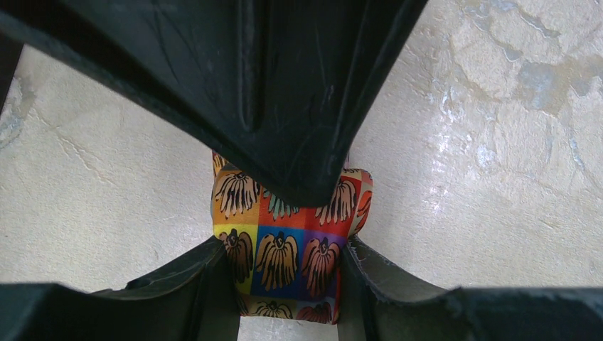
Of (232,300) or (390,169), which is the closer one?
(232,300)

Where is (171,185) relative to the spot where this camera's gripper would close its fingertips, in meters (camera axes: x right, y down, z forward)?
(-0.065, -0.017, 0.016)

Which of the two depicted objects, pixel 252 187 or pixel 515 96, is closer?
pixel 252 187

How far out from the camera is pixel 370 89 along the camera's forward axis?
66 millimetres

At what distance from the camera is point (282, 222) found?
4.15 inches

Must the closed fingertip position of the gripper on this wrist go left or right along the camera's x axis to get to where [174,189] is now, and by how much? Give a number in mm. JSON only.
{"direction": "left", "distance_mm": 63}

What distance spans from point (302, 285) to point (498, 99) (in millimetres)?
135

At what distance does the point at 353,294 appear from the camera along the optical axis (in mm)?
65

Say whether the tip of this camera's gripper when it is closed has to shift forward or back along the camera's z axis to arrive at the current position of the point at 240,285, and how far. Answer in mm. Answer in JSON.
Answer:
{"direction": "back", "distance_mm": 41}

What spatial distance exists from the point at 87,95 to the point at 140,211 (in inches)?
2.80

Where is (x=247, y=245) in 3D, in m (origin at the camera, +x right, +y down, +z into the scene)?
(-0.020, 0.025, 0.105)

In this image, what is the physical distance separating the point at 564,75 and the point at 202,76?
181 mm

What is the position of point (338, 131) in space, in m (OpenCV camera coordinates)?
(0.008, -0.010, 0.074)

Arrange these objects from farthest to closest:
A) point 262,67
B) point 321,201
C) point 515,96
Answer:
1. point 515,96
2. point 321,201
3. point 262,67

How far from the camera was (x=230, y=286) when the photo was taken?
0.09 meters

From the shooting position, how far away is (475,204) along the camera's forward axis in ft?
0.51

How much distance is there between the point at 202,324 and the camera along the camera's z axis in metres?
0.07

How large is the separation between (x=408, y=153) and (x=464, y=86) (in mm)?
45

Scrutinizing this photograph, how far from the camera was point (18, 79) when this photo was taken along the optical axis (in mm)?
170

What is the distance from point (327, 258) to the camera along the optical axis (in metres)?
0.10

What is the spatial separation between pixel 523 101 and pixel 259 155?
149 mm

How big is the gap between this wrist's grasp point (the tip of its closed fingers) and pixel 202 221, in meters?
0.05

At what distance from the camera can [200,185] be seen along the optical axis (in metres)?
0.16

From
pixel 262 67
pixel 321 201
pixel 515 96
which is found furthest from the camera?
pixel 515 96

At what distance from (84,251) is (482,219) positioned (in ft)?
0.69

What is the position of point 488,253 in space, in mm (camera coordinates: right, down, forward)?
(92, 41, 154)
